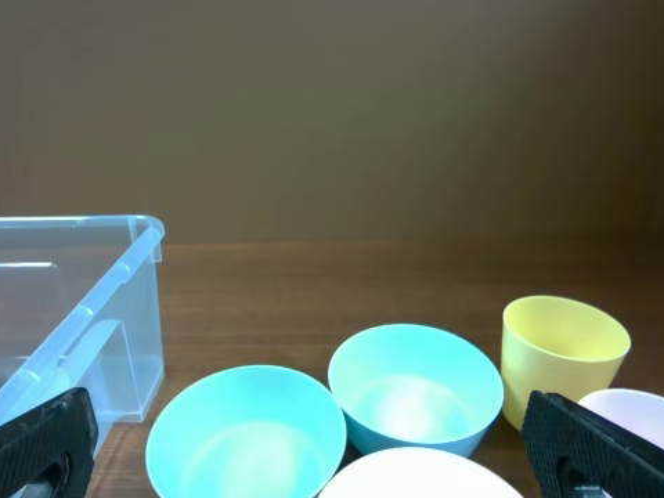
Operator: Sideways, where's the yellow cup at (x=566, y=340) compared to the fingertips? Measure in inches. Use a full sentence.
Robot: Measured sideways from the fingers, the position of the yellow cup at (x=566, y=340) is 7.3 inches to the right.
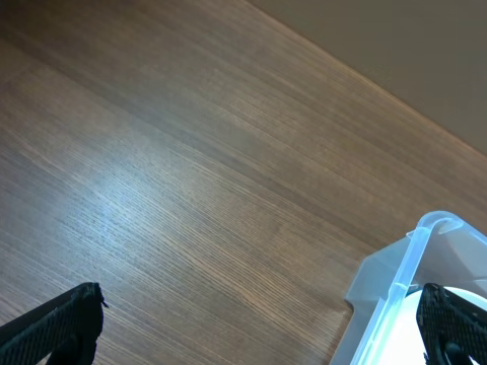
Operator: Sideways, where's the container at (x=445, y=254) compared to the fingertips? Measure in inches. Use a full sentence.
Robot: Measured sideways from the fingers, the position of the container at (x=445, y=254) is 7.2 inches to the right.
